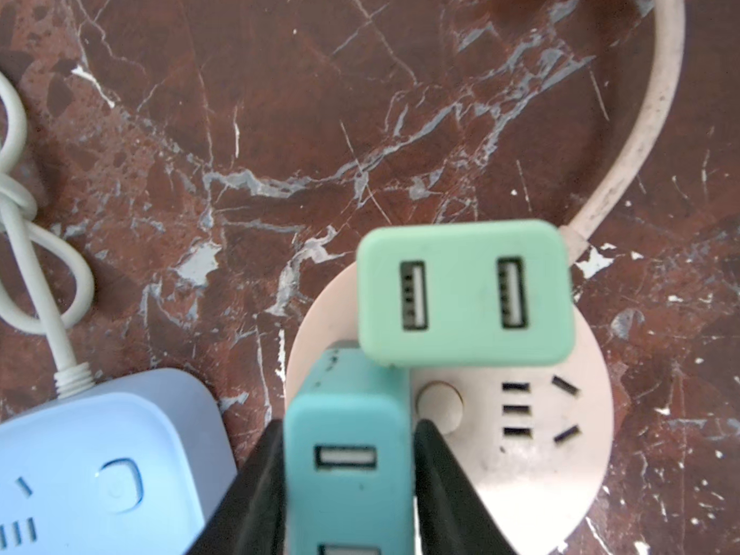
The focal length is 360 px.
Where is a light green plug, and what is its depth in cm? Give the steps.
Position in the image: (461, 295)
Opposite edges: (357, 299), (572, 291)
Span in pixels = sqrt((572 - 357)**2 + (299 - 291)**2) = 215 px
Real span ~ 4.0 cm
Depth = focal length * real span / span in pixels = 360 * 4.0 / 215 = 6.7 cm
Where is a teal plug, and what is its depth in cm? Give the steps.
Position in the image: (348, 434)
Opposite edges: (284, 453), (413, 451)
Span in pixels = sqrt((413 - 284)**2 + (453 - 451)**2) = 129 px
Real span ~ 2.6 cm
Depth = focal length * real span / span in pixels = 360 * 2.6 / 129 = 7.3 cm
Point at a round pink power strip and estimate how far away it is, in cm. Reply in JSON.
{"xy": [536, 473], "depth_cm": 10.9}
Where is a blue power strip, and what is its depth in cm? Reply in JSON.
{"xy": [92, 473], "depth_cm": 12.6}
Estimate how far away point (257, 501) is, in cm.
6.7
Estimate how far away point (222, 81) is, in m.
0.15
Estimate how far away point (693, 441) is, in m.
0.13
